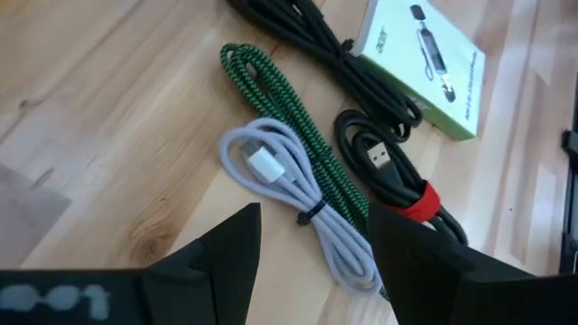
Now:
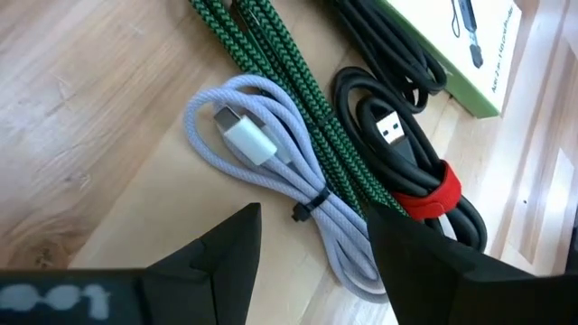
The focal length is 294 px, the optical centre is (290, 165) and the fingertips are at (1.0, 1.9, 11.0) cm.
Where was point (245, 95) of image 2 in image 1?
[262, 132]
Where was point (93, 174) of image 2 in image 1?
[178, 195]
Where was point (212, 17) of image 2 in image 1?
[244, 86]
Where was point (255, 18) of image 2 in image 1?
[272, 84]
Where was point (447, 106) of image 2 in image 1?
[431, 133]
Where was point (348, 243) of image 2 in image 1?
[341, 246]
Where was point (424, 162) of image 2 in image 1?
[408, 181]
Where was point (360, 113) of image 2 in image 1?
[355, 144]
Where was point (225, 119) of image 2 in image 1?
[248, 149]
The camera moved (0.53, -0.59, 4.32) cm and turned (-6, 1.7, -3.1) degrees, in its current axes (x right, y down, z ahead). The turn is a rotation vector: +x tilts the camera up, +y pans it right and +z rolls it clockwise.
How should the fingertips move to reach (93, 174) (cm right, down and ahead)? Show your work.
Same point in image 1: (178, 195)
Lens distortion: small
With the camera's turn undone = (178, 195) rotated by (6, -1.7, 3.1) degrees = (168, 158)
Parallax in x = 168 - 93 = 75 px
Pixels from centre = 168 - 290 = -122 px
Depth = (focal length * move right - pixels from centre * move ahead) / parallax = (294 * 0.53 - (-122) * 4.32) / 75 = (155.82 - (-527.04)) / 75 = 682.86 / 75 = 9.1 cm
Right of the camera = (x - centre x) * depth / focal length = (93 - 290) * 9.1 / 294 = -6.1 cm
Down from the camera = (y - centre y) * depth / focal length = (174 - 165) * 9.1 / 294 = 0.3 cm
Offset = (right, down, depth) - fingertips = (-6.1, 0.3, 9.1) - (1.0, 1.9, 11.0) = (-7.1, -1.6, -1.9) cm
Would the fingertips close on that exact spot? no
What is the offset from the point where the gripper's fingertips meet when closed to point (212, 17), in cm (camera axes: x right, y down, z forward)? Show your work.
Same point in image 1: (244, 86)
Lens distortion: small
With the camera's turn undone = (244, 86) rotated by (6, -1.7, 3.1) degrees = (239, 49)
Parallax in y = 49 - 17 = 32 px
Pixels from centre = 49 - 165 = -116 px
Depth = (focal length * move down - pixels from centre * move ahead) / parallax = (294 * (-0.59) - (-116) * 4.32) / 32 = (-173.46 - (-501.12)) / 32 = 327.66 / 32 = 10.2 cm
Right of the camera = (x - centre x) * depth / focal length = (212 - 290) * 10.2 / 294 = -2.7 cm
Down from the camera = (y - centre y) * depth / focal length = (17 - 165) * 10.2 / 294 = -5.1 cm
Offset = (right, down, depth) - fingertips = (-2.7, -5.1, 10.2) - (1.0, 1.9, 11.0) = (-3.7, -7.0, -0.8) cm
Would the fingertips close on that exact spot? no
